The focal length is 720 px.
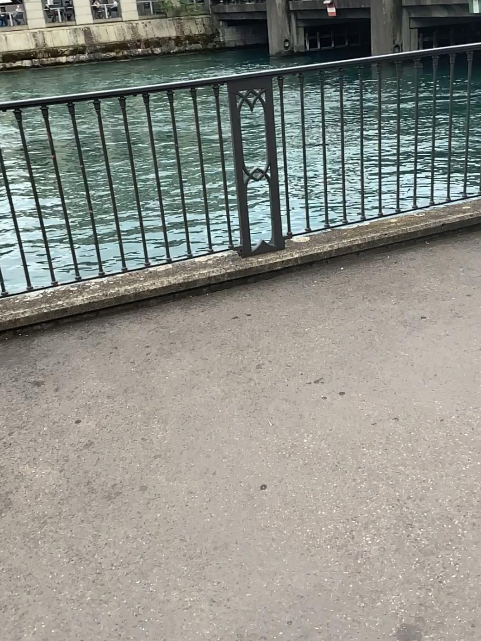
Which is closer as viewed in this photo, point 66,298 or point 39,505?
point 39,505

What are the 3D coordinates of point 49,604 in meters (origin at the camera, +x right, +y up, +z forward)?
(-0.53, -0.78, 2.07)

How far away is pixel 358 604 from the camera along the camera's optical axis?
6.35 feet

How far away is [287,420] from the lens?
2785 millimetres

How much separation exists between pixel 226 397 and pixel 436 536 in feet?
3.64

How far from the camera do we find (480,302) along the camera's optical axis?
11.8ft

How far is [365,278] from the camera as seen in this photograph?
402 centimetres

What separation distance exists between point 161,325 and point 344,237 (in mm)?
1439

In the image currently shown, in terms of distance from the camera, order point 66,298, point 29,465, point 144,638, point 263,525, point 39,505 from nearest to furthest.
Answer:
point 144,638 < point 263,525 < point 39,505 < point 29,465 < point 66,298

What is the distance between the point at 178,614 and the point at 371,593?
1.70 feet

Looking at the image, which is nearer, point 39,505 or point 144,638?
point 144,638

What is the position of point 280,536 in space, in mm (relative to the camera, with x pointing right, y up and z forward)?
(120, -645, 2205)

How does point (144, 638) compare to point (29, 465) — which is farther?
point (29, 465)

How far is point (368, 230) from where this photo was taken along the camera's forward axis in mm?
4534

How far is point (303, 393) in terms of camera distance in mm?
2956

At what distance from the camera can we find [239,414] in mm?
2860

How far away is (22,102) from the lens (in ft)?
11.4

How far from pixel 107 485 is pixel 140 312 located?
1463 mm

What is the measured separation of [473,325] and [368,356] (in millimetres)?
568

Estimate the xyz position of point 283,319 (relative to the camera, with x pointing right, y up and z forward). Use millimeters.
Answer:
(217, 7, 3624)

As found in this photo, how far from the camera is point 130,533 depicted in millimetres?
2294

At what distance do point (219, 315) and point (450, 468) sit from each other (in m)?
1.63

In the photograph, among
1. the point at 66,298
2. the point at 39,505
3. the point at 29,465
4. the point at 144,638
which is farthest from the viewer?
the point at 66,298
